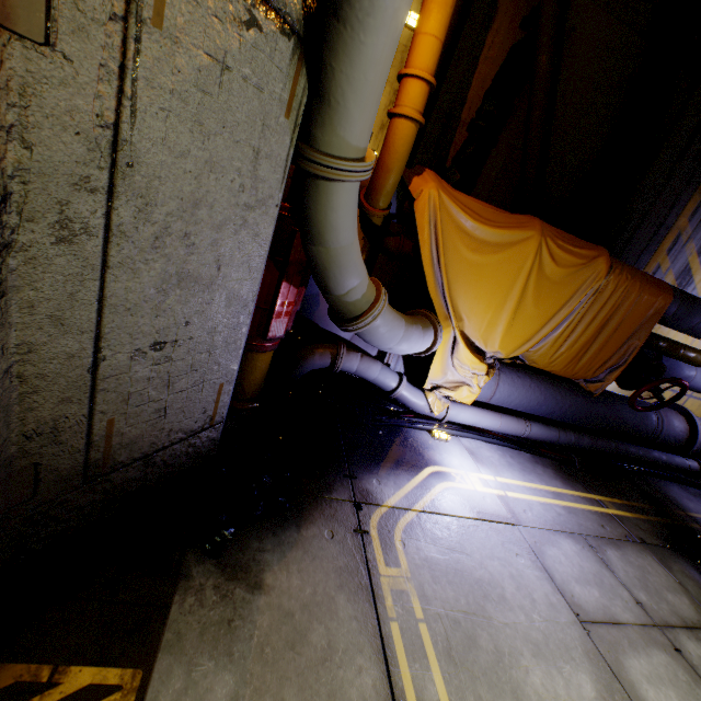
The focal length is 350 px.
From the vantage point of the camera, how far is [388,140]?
2898mm

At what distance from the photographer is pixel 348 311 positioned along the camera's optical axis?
8.27 ft

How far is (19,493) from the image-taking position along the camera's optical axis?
1.37 m

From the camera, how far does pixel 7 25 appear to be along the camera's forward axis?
818 mm

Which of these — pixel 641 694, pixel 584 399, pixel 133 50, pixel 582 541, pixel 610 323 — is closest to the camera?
pixel 133 50

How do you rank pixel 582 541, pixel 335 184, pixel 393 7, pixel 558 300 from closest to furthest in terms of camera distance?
pixel 393 7 → pixel 335 184 → pixel 582 541 → pixel 558 300

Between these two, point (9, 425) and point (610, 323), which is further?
point (610, 323)

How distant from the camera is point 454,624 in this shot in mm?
2031

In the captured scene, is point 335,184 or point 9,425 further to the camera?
point 335,184

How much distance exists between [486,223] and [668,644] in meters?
3.62

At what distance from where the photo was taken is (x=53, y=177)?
3.34ft

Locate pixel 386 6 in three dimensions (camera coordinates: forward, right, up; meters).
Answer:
(1.29, 0.13, 1.27)

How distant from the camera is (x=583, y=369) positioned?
4.77m

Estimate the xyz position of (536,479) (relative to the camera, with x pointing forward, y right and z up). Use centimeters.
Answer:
(383, 203, -141)

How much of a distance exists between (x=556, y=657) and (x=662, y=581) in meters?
1.76

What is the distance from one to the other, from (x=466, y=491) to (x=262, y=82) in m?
3.30

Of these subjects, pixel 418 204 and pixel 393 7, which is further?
pixel 418 204

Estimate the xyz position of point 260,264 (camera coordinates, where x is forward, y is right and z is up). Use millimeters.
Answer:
(1947, -502, 478)

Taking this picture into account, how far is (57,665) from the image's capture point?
1311 mm

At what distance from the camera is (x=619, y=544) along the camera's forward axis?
3.28 meters

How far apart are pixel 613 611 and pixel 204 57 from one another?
3.99 m

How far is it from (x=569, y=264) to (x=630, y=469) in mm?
3036

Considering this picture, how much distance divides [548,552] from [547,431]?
1.93 metres
